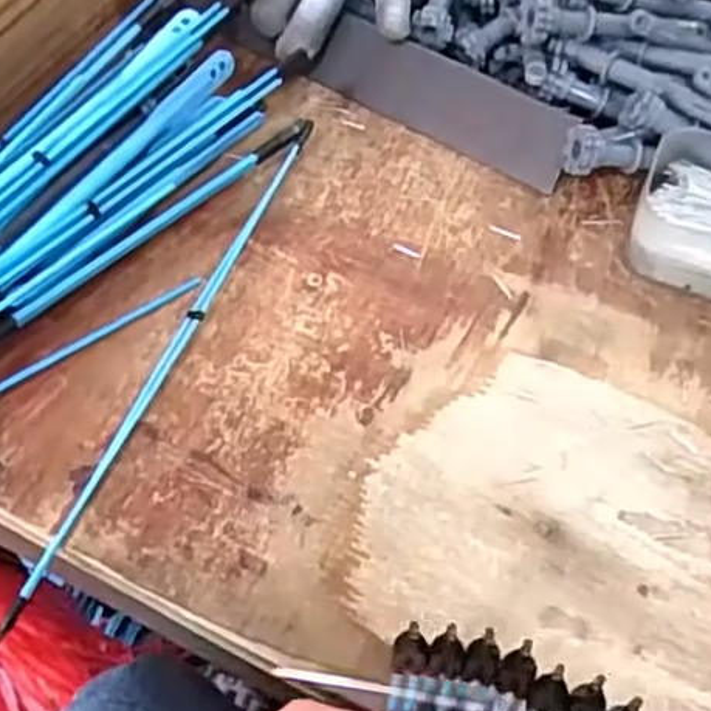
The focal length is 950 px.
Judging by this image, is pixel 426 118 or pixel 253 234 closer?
pixel 253 234

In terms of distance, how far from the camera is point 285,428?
0.369m

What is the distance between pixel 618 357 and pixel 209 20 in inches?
8.83

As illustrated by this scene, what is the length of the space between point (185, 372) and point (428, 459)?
10.3cm

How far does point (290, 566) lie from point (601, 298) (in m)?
0.179

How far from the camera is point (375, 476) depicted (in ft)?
1.183

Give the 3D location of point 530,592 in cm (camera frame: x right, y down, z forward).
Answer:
(6.2, 8.4, 34.0)

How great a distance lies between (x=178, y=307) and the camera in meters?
0.397

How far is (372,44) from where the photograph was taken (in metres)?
0.476

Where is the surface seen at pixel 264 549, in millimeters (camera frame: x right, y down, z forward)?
(-33, 69, 341)

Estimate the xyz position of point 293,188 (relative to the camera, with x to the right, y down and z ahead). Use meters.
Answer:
(-0.029, -0.078, 0.440)

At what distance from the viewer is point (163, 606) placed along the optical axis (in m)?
0.330

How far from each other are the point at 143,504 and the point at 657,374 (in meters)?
0.212

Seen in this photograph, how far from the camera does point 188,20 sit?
0.407 metres

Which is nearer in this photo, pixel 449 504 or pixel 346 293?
pixel 449 504

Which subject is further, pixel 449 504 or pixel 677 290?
pixel 677 290

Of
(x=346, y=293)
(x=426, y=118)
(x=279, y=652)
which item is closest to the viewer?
(x=279, y=652)

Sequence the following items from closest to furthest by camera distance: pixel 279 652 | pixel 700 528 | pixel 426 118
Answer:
pixel 279 652
pixel 700 528
pixel 426 118

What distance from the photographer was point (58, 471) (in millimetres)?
353

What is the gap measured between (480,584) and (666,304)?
6.13 inches

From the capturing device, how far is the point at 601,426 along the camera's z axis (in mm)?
379

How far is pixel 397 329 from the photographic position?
15.72 inches

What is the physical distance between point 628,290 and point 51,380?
247 mm
